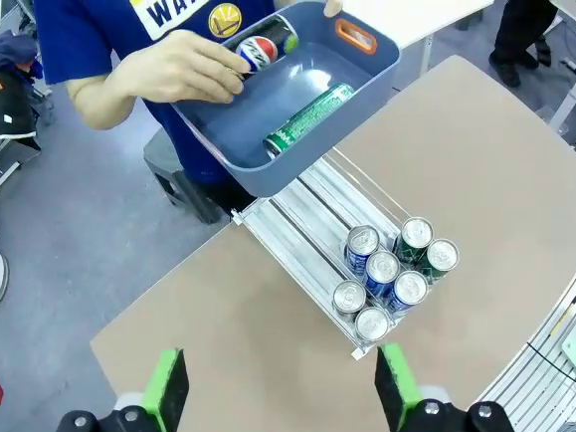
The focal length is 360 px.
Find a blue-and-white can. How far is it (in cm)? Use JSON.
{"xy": [381, 271], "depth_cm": 52.4}
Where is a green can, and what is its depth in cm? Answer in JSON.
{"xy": [286, 139], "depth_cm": 43.7}
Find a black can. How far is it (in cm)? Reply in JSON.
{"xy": [273, 39], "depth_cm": 44.9}
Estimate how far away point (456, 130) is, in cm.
73.7
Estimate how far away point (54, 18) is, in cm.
37.7
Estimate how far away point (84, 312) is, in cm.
170.3
